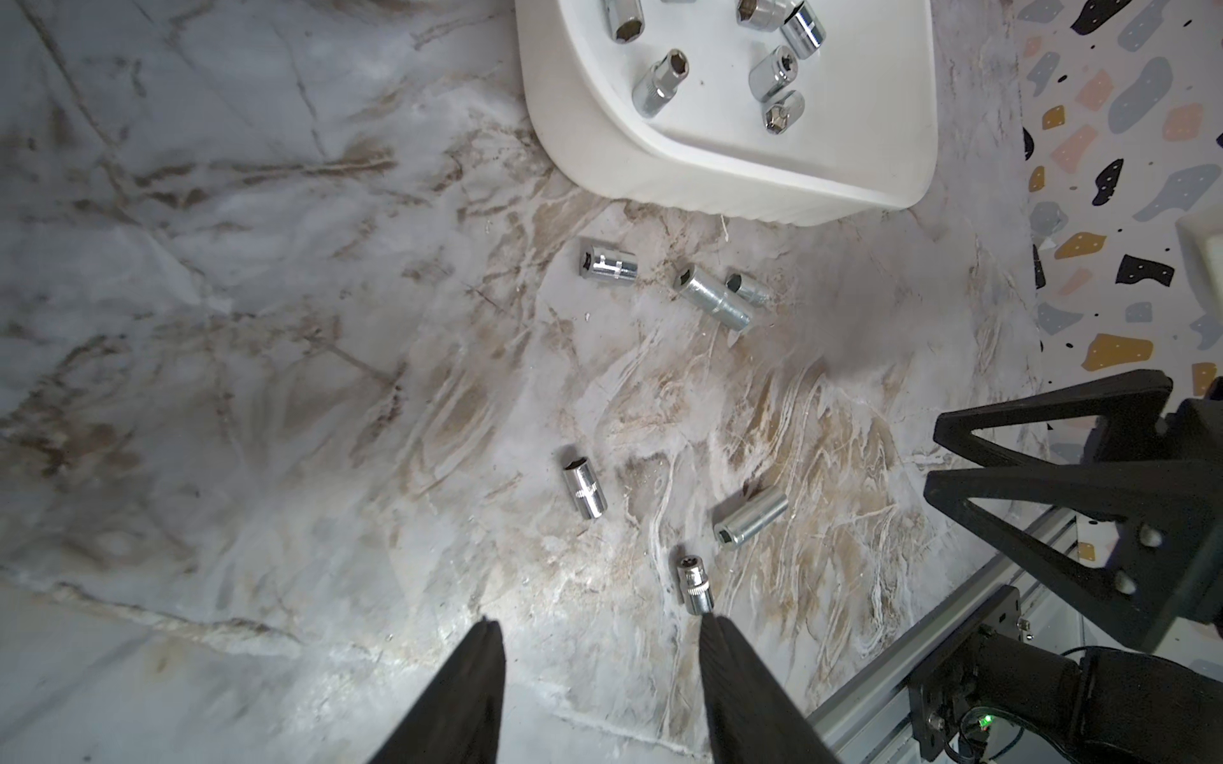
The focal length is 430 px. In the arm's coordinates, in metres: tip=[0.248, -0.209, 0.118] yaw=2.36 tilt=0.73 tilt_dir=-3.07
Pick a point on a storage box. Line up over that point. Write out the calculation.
Storage box: pixel (727, 179)
Spot straight below the gripper: (483, 537)
Offset right in the image ≈ 0.081 m
Offset up in the image ≈ 0.138 m
Image right, in the arm's axes = (cos(yaw), sin(yaw)) = (cos(2.36), sin(2.36)) = (-0.710, 0.704)
Image up, in the arm's axes = (-sin(yaw), cos(yaw)) = (-0.704, -0.710)
Move = offset right · image right + offset up · image up = 0.081 · (-0.710, 0.704) + 0.138 · (-0.704, -0.710) = (-0.155, -0.041) m
Target = tip + move = (0.248, -0.209) + (-0.155, -0.041) = (0.093, -0.250) m
Distance to move = √((-0.155)² + (-0.041)²) = 0.160 m
Lined up before the move (within 0.02 m)? 0.160 ≥ 0.02, so no
